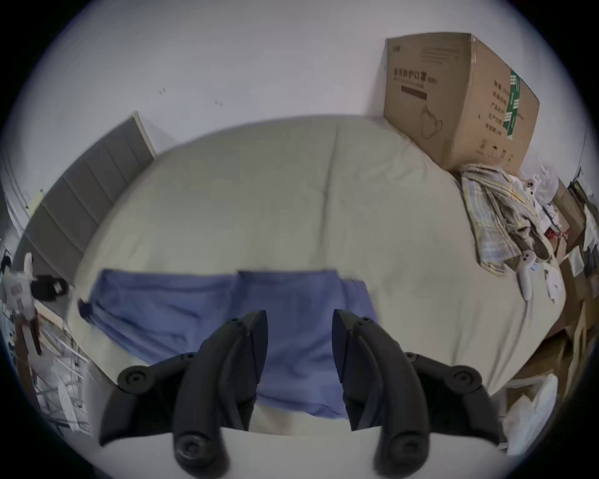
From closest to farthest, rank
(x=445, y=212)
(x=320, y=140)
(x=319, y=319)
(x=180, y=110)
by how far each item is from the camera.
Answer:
1. (x=319, y=319)
2. (x=445, y=212)
3. (x=320, y=140)
4. (x=180, y=110)

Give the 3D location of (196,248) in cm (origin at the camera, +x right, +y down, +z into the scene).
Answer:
(-20.7, 1.7, 31.8)

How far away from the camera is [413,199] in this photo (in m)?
0.347

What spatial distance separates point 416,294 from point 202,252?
1.241 ft

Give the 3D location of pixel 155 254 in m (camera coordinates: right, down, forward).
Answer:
(-0.332, 0.033, 0.321)

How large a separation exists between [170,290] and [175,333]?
0.082 metres

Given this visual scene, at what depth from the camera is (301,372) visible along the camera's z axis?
0.178 metres

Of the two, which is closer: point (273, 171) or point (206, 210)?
point (206, 210)

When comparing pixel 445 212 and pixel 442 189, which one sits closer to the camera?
pixel 445 212

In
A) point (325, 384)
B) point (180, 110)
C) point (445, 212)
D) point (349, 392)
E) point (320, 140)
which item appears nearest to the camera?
point (349, 392)

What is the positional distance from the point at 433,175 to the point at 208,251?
0.616 metres

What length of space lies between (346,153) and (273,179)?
0.788 feet

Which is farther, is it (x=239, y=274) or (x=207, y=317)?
(x=239, y=274)

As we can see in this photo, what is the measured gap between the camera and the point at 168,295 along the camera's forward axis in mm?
251

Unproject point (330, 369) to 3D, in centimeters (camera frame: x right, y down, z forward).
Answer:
(3.8, 15.8, 17.6)

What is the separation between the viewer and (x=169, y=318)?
225mm

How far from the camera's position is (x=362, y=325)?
81 millimetres

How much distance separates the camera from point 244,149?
1.907 feet

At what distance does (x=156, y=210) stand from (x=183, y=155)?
1.455 ft

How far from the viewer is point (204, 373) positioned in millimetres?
46

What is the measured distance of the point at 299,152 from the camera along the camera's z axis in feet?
1.684

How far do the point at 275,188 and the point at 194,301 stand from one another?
0.293m

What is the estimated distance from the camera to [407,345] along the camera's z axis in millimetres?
182
